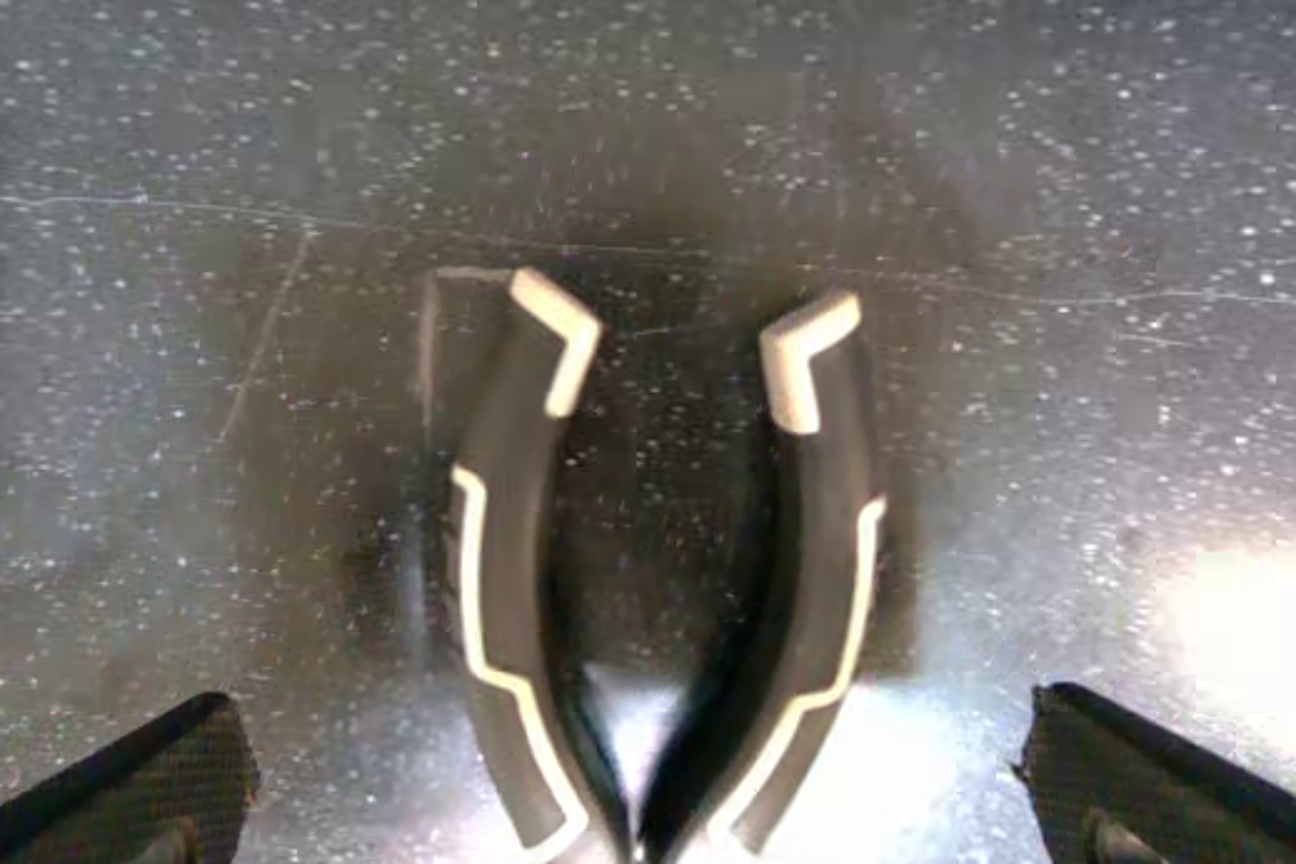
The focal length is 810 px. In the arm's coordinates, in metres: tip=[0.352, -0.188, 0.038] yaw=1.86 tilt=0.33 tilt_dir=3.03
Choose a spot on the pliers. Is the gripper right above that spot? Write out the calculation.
Pliers: at (695, 850)
Spot straight below the gripper: (610, 654)
Gap right in the image ≈ 0.010 m
Gap up in the image ≈ -0.021 m
Image right, in the arm's axes = (cos(yaw), sin(yaw)) = (cos(1.86), sin(1.86)) = (-0.285, 0.958)
Image up, in the arm's axes = (-sin(yaw), cos(yaw)) = (-0.958, -0.285)
Move = gap right × image right + gap up × image up = 0.010 × (-0.285, 0.958) + (-0.021) × (-0.958, -0.285) = (0.017, 0.016) m
New position = tip + move = (0.352, -0.188) + (0.017, 0.016) = (0.369, -0.172) m
Length of the move = √(0.017² + 0.016²) = 0.023 m
Lined up (within 0.02 m)? 0.023 ≥ 0.02, so no
